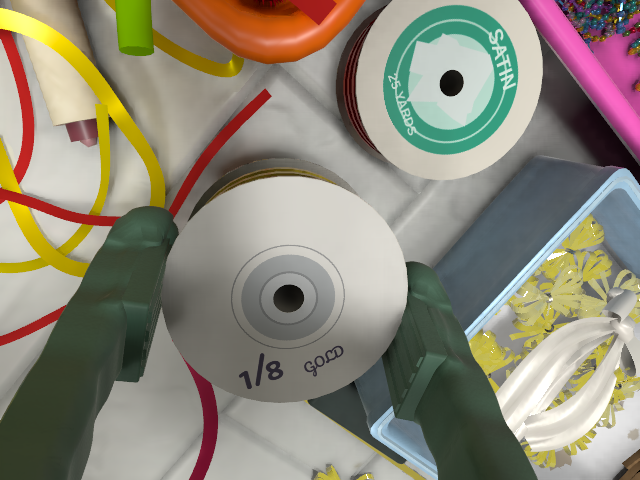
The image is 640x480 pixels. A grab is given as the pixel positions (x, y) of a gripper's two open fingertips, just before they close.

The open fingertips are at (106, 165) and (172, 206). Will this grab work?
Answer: No

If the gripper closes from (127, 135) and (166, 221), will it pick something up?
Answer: No

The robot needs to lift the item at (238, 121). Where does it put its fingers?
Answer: [[179, 130], [239, 176]]

